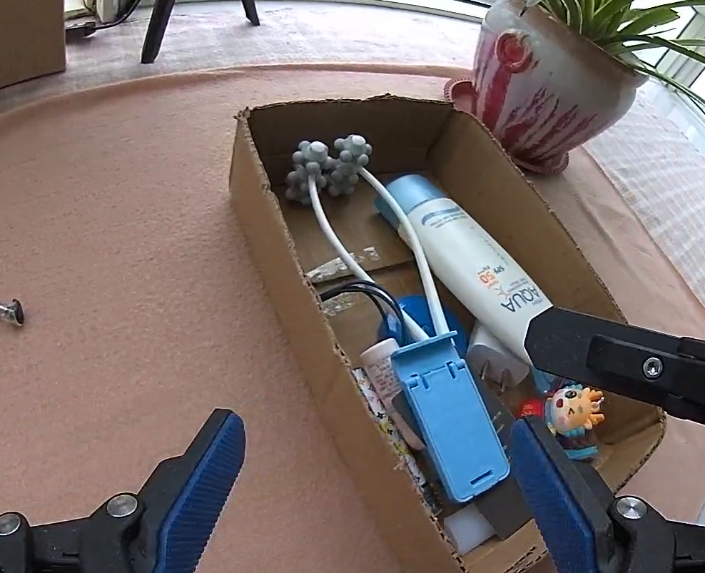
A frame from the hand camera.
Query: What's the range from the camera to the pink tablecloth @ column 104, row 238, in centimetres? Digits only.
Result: 22.4
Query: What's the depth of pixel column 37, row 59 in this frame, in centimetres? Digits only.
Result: 27.0
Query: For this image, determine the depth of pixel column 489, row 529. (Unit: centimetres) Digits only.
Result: 17.8
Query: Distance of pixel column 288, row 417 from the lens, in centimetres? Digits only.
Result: 20.5
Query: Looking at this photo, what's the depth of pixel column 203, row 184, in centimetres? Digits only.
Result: 26.7
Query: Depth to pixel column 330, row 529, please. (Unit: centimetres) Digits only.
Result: 17.9
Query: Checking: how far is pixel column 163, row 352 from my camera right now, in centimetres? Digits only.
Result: 20.2
